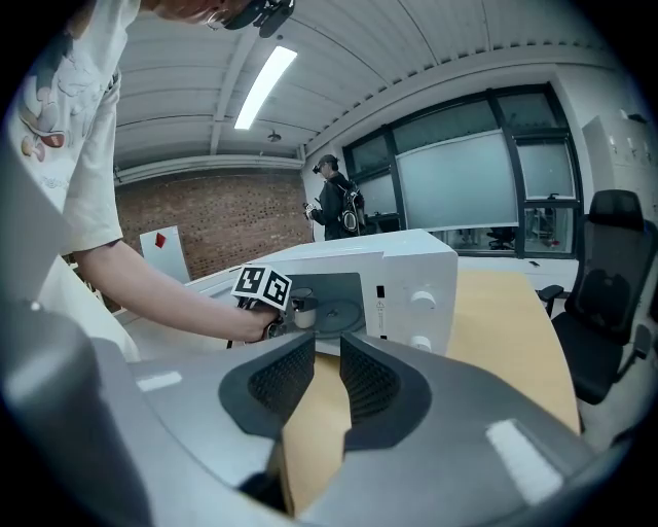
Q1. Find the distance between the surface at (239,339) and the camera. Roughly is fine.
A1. 0.2 metres.

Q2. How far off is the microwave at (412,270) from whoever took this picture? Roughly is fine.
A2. 0.2 metres.

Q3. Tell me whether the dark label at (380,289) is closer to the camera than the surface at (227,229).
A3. Yes.

